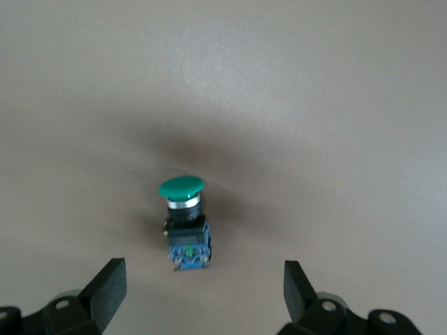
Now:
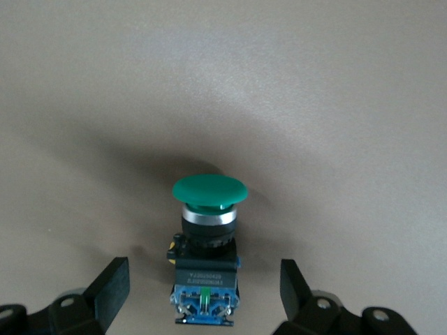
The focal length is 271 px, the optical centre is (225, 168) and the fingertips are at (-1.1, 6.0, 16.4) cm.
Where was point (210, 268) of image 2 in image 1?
[188, 234]
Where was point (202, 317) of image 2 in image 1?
[189, 265]
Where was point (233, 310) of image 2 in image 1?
[207, 258]
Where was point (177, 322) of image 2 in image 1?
[175, 271]
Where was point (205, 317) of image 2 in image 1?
[191, 264]
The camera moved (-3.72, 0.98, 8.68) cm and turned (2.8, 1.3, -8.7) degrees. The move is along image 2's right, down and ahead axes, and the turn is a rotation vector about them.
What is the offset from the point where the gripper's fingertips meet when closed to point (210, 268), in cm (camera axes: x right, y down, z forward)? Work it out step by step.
In image 1: (188, 234)
Lens distortion: small
Corrected for the turn = (188, 234) rotated by (-2.8, -1.3, 8.7) degrees = (170, 241)
Disparity in x = 170 − 210 = -40 px
Pixels from centre = 170 − 225 = -55 px
Depth = (focal length × move right − pixels from centre × move ahead) ÷ disparity = (271 × (-3.72) − (-55) × 8.68) ÷ (-40) = (-1008.12 − (-477.4)) ÷ (-40) = -530.72 ÷ (-40) = 13.3 cm
Right of the camera = (x − centre x) × depth ÷ focal length = (210 − 225) × 13.3 ÷ 271 = -0.7 cm
Down from the camera = (y − centre y) × depth ÷ focal length = (268 − 168) × 13.3 ÷ 271 = 4.9 cm
From the fingertips = (right, down, depth) − fingertips = (-0.7, 4.9, 13.3) − (-1.1, 6.0, 16.4) = (0.4, -1.1, -3.1) cm
Is that point where the fingertips would close? maybe
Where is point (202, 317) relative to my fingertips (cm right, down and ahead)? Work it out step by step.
In image 1: (189, 265)
Lens distortion: small
Corrected for the turn = (189, 265) rotated by (-2.8, -1.3, 8.7) degrees = (166, 273)
Disparity in y = 273 − 317 = -44 px
Pixels from centre = 273 − 168 = 105 px
Depth = (focal length × move down − pixels from centre × move ahead) ÷ disparity = (271 × 0.98 − 105 × 8.68) ÷ (-44) = (265.58 − 911.4) ÷ (-44) = -645.82 ÷ (-44) = 14.7 cm
Right of the camera = (x − centre x) × depth ÷ focal length = (202 − 225) × 14.7 ÷ 271 = -1.2 cm
Down from the camera = (y − centre y) × depth ÷ focal length = (317 − 168) × 14.7 ÷ 271 = 8.1 cm
From the fingertips = (right, down, depth) − fingertips = (-1.2, 8.1, 14.7) − (-1.1, 6.0, 16.4) = (-0.1, 2.1, -1.7) cm
Is that point where the fingertips would close? no
